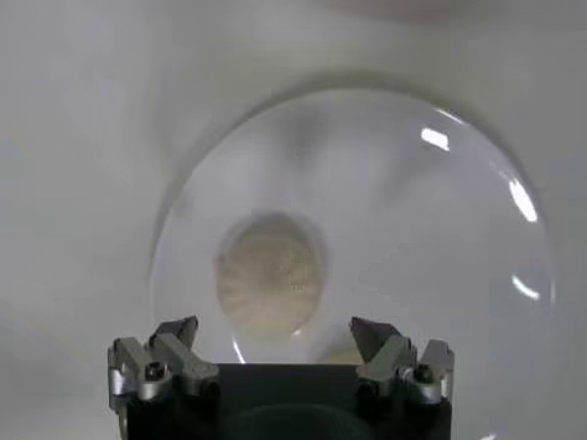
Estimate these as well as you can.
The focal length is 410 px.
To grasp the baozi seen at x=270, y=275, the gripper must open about 8.3 cm.
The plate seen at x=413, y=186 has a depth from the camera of 32.4 cm.
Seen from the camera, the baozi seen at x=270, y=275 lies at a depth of 32.2 cm.
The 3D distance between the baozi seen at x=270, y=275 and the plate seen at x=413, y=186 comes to 13.5 cm.
